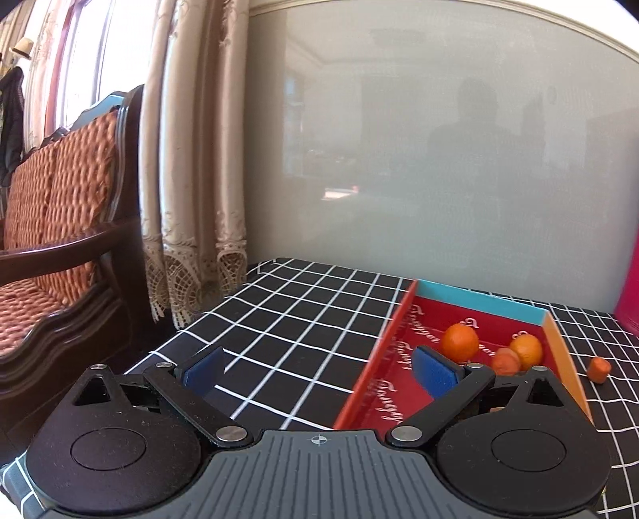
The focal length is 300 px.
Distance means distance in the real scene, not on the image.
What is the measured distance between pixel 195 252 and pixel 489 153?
54.9 cm

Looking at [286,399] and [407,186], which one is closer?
[286,399]

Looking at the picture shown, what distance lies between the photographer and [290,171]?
54.7 centimetres

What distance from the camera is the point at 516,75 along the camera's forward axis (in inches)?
13.19

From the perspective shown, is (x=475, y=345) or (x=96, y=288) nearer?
(x=475, y=345)

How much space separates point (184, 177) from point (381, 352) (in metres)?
0.442

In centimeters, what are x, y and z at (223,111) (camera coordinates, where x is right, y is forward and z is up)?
(-17.2, 45.7, 29.5)

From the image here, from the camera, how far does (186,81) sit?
40.0 centimetres

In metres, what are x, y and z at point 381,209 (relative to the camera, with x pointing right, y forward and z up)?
(0.109, 0.510, 0.117)

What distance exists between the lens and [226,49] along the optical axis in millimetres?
408

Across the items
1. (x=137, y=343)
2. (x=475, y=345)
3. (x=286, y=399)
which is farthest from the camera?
(x=137, y=343)

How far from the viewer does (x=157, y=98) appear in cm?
40.7

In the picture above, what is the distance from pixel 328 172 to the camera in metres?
0.522

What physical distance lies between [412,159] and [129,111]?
59.0 centimetres

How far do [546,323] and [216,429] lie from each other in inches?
13.18

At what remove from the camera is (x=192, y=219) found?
0.503 meters

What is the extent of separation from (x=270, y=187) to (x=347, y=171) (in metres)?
0.161

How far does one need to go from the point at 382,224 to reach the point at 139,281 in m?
0.522

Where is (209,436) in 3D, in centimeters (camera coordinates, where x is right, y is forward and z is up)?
(-2.5, 5.8, -3.7)

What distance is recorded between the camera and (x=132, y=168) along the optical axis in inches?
20.74

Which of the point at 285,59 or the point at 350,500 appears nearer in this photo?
the point at 350,500

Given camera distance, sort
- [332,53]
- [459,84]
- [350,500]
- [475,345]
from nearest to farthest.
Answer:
[350,500]
[475,345]
[459,84]
[332,53]

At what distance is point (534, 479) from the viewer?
0.037 metres
